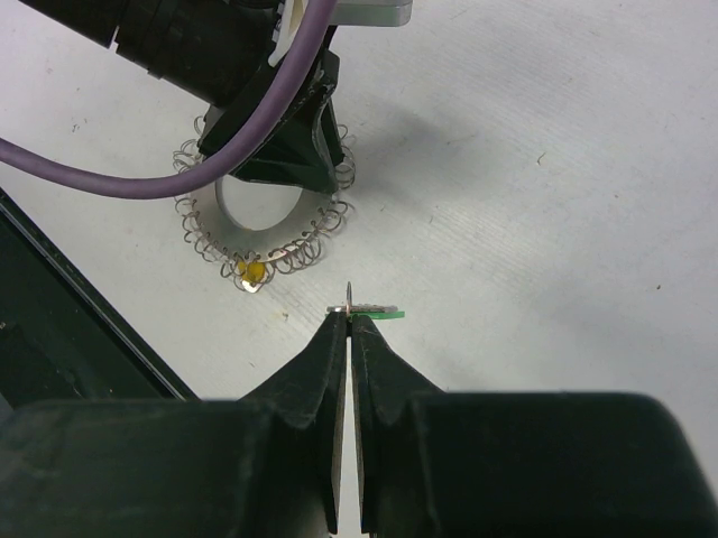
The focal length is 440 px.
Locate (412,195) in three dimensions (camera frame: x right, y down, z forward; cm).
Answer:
(4.2, -5.4, 33.4)

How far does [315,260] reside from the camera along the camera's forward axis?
35.4cm

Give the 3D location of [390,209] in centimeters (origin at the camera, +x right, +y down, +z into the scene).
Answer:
(2.6, -4.5, 33.8)

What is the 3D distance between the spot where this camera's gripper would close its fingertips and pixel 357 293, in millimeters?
191

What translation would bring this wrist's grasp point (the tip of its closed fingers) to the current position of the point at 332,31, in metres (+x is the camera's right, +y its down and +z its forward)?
(-0.010, -0.148, 0.091)

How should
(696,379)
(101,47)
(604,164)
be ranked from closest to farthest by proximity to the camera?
(696,379), (604,164), (101,47)

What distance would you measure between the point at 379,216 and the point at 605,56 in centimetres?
19.0

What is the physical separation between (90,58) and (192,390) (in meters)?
0.362

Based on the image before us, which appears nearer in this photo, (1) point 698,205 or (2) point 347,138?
(1) point 698,205

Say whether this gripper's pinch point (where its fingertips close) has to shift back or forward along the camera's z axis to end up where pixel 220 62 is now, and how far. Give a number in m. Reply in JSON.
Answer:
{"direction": "forward", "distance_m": 0.064}

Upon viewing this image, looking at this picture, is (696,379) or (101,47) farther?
(101,47)

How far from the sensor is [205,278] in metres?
0.387

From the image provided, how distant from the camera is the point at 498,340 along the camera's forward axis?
0.305 m

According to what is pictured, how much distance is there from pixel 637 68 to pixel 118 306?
1.528 feet

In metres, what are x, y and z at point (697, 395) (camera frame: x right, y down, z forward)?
(0.207, 0.078, 0.265)

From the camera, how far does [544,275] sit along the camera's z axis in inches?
11.78

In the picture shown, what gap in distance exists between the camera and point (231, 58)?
21.3 cm

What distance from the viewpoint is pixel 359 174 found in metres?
0.349

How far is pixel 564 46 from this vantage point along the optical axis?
12.15 inches

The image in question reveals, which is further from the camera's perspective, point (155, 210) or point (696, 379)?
point (155, 210)

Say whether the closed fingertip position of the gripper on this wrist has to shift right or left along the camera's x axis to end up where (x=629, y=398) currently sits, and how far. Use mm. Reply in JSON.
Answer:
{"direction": "right", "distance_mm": 24}

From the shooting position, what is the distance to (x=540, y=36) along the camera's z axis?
0.315 m

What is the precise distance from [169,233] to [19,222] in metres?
0.206

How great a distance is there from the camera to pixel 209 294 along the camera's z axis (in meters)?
0.384

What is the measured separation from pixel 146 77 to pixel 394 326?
345 millimetres

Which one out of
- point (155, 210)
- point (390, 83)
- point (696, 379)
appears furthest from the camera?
point (155, 210)

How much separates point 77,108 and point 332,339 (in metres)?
0.483
